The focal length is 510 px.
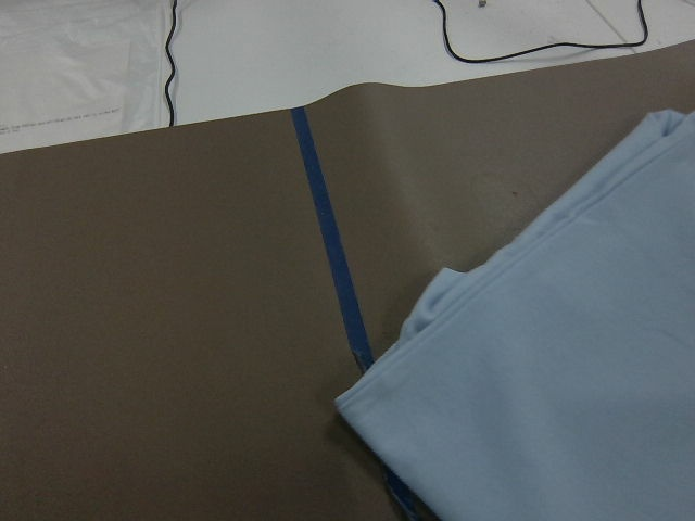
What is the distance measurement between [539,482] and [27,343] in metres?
0.266

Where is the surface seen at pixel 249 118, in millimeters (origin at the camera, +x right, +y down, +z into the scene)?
(-71, -105, 366)

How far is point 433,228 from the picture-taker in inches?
12.11

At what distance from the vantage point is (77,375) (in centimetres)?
25.8

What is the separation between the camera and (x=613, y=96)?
37.4 cm

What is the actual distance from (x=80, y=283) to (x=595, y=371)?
283 mm

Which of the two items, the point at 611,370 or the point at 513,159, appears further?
the point at 513,159

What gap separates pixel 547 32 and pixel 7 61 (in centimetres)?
63.7

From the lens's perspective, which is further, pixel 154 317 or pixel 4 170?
pixel 4 170

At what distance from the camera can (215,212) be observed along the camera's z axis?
0.318m

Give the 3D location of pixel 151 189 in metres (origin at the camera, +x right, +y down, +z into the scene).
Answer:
(-0.128, -0.048, 0.329)

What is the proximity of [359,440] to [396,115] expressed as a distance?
0.229 m

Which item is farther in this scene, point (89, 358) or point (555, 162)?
point (555, 162)

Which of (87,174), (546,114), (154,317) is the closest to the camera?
(154,317)

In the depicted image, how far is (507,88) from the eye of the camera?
0.380m

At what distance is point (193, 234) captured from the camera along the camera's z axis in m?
0.307

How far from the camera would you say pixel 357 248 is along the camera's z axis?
0.300 metres

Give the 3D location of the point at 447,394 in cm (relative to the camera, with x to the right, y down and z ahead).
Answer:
(4.9, 6.5, 24.9)

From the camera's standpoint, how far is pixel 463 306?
277 mm

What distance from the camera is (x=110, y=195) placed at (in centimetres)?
32.6

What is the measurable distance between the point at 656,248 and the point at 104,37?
62.4 centimetres

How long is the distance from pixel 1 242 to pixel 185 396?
0.528ft

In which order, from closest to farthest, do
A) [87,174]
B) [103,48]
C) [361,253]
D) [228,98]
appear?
1. [361,253]
2. [87,174]
3. [228,98]
4. [103,48]
